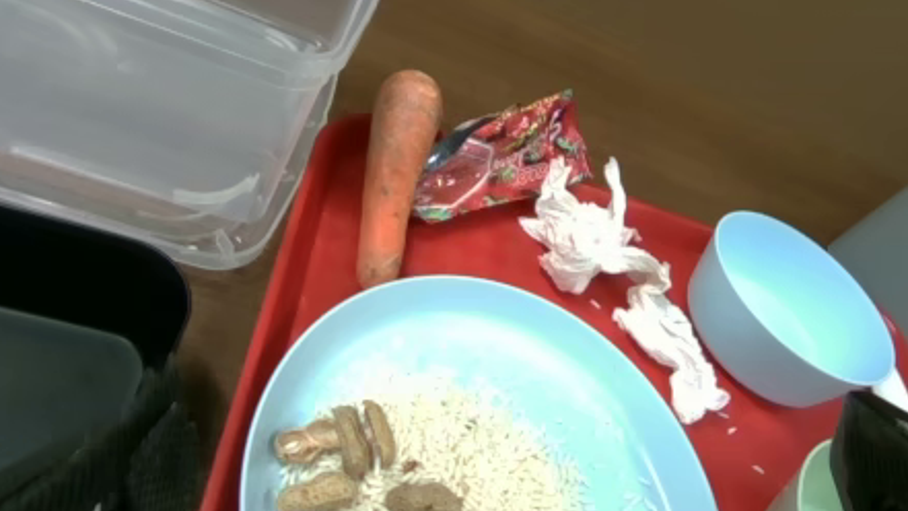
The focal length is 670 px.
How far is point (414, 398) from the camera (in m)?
0.26
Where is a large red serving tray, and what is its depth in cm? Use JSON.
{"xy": [478, 246], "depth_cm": 34.8}
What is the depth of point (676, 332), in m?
0.35
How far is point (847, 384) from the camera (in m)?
0.33
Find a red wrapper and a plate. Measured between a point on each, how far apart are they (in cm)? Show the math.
Red wrapper: pixel (493, 176), depth ≈ 37.5 cm
Plate: pixel (468, 328), depth ≈ 29.4 cm
Gap across the image ≈ 6.9 cm
Depth gap = 37.5 - 29.4 = 8.1 cm
Straight-line distance = √(gap across the image² + depth gap²) = √(6.9² + 8.1²) = 10.6 cm
